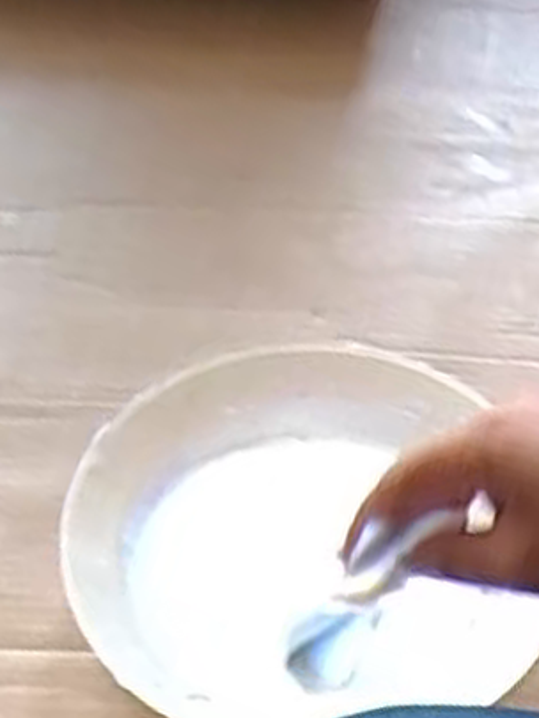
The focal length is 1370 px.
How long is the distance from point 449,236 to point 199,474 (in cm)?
24.0

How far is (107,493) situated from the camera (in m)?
0.62

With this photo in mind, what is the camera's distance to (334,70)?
89.4 centimetres

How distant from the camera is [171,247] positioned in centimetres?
79.2

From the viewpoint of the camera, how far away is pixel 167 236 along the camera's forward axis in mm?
799

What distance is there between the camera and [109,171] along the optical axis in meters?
0.83

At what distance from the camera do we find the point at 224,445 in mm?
656

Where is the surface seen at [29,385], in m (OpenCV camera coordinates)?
(-0.126, 0.015, 0.727)

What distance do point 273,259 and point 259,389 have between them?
139mm

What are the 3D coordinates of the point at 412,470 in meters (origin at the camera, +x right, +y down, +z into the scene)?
(0.051, 0.040, 0.481)

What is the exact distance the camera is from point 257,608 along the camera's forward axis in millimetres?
600

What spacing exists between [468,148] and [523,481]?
42.6 centimetres

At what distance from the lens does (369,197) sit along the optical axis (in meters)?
0.82

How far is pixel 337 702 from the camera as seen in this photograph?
576mm

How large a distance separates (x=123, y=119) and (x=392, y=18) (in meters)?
0.20

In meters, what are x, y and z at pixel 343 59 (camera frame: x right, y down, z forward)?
(0.048, -0.190, 0.899)
